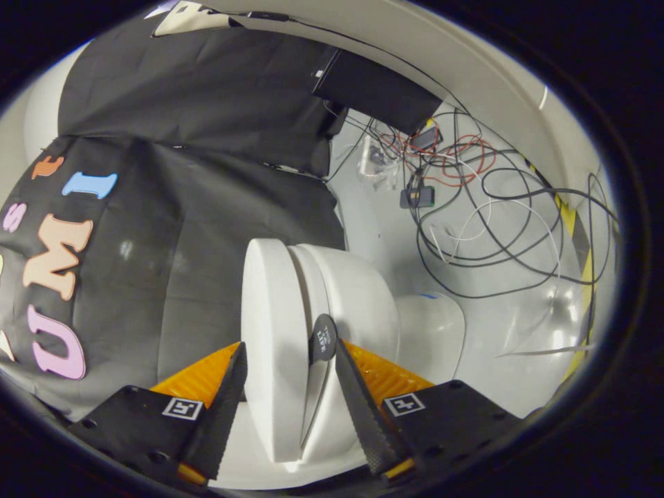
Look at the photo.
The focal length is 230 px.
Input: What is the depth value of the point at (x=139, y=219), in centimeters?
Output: Depth: 63.8 centimeters.
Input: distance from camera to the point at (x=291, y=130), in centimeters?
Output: 100.2 centimeters.
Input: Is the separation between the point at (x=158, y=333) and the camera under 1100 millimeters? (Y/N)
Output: Y
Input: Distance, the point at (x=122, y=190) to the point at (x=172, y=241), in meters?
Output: They're about 0.402 meters apart.
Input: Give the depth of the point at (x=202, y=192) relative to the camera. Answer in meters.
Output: Close to 0.828 meters.
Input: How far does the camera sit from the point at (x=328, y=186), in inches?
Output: Its depth is about 44.7 inches.
